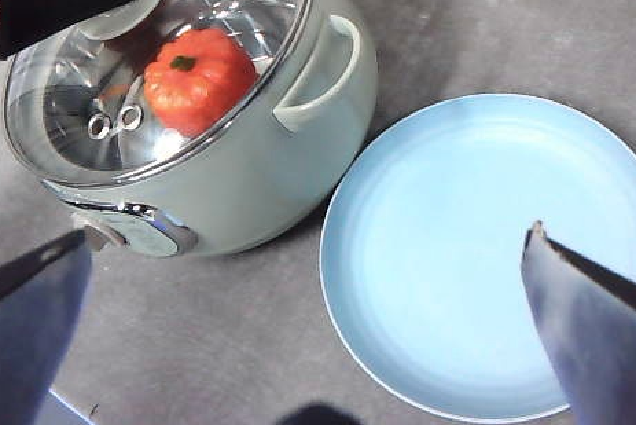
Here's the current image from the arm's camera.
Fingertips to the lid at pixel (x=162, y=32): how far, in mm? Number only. 395
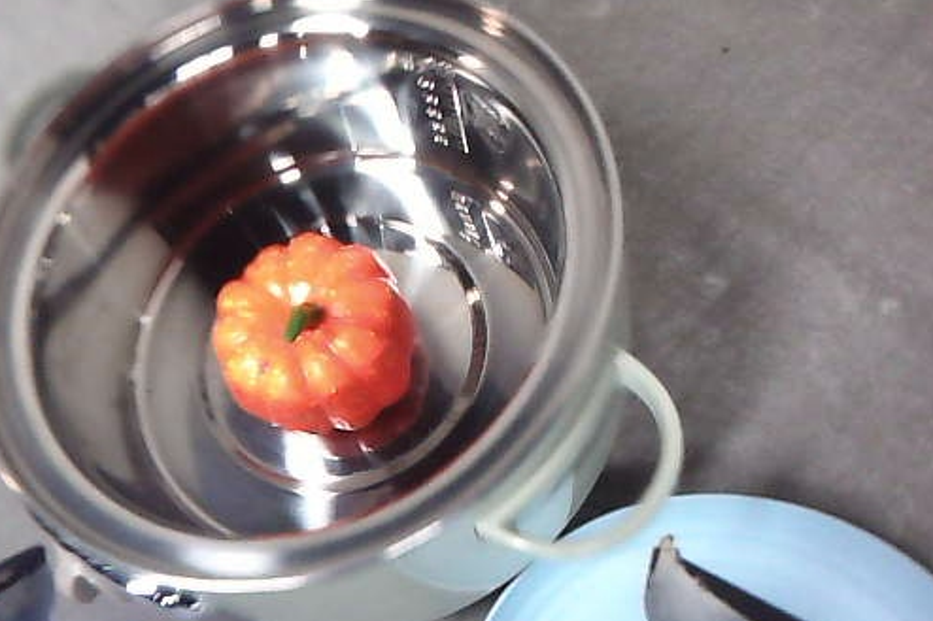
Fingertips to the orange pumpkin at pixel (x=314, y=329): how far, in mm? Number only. 184
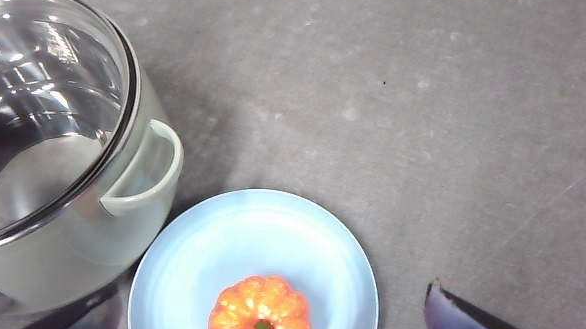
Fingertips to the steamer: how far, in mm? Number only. 222
